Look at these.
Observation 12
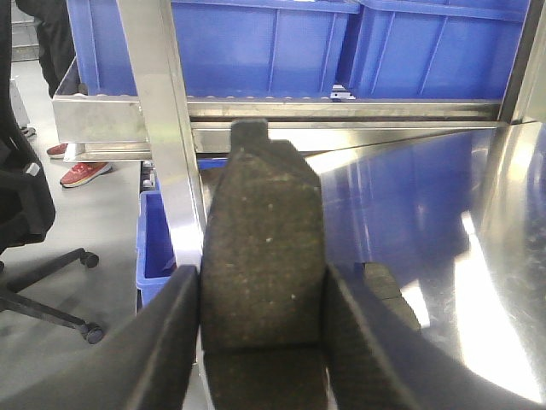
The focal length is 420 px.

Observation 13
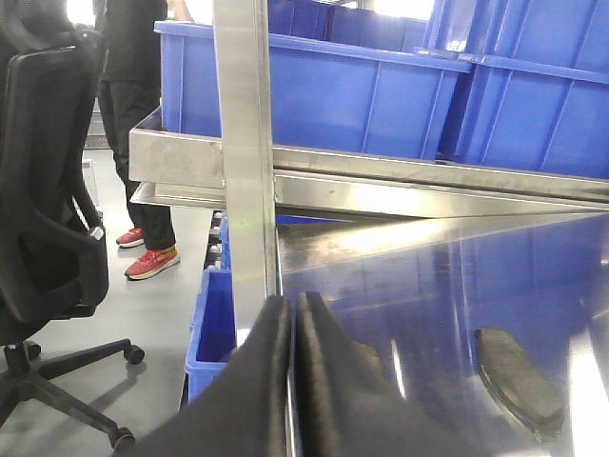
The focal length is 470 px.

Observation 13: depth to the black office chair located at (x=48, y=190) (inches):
41.1
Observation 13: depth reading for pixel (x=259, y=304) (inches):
25.8
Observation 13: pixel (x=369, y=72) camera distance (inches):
27.8
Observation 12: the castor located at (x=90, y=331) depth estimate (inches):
50.2
